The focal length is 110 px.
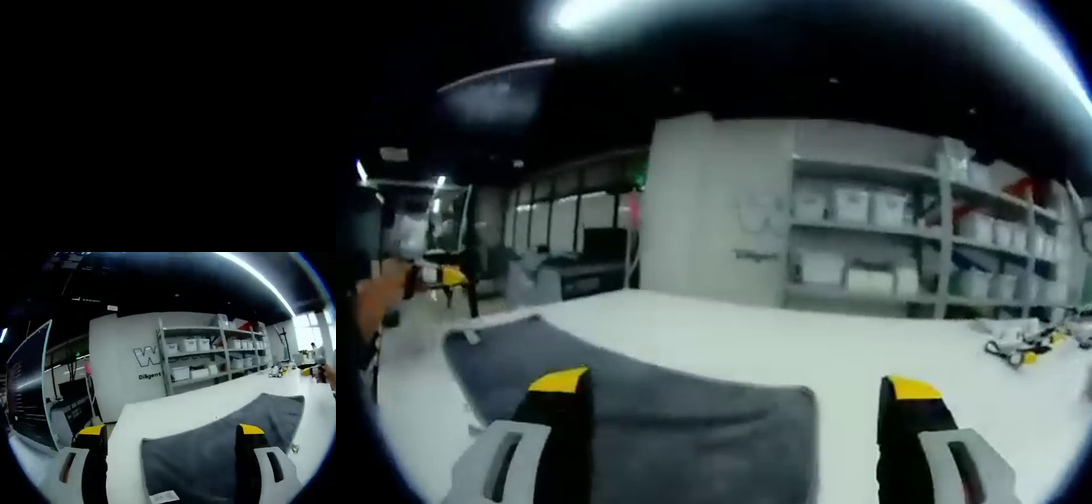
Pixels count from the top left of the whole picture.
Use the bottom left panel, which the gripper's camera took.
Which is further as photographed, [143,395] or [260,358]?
[260,358]

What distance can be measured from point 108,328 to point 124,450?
2.654 m

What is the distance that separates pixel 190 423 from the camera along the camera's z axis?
17.56 inches

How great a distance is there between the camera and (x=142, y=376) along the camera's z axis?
253.4cm

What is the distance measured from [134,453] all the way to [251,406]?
54.5 centimetres

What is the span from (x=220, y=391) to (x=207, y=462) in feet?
2.308

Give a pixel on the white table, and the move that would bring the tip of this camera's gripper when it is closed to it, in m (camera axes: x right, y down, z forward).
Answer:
[173,409], offset (0.025, 0.144, 0.539)

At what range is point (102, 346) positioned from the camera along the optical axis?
83.71 inches

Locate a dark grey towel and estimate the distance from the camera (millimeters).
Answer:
(210,446), 274 millimeters

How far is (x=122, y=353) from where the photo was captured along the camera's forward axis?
237.5 cm

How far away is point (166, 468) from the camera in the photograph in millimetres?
215

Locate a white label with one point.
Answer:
(164, 497)

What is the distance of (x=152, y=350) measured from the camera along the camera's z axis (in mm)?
2590

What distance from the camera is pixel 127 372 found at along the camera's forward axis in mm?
2423

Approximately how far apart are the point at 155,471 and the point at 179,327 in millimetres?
2268

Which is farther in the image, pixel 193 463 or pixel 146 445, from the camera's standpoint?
pixel 146 445

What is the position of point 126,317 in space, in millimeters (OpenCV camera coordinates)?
(-1081, -1516, 2368)

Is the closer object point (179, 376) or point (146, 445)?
point (146, 445)

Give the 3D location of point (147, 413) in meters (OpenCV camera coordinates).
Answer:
(-0.139, 0.223, 0.656)

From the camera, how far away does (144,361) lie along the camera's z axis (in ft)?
8.344

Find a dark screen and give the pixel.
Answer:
[29,389]
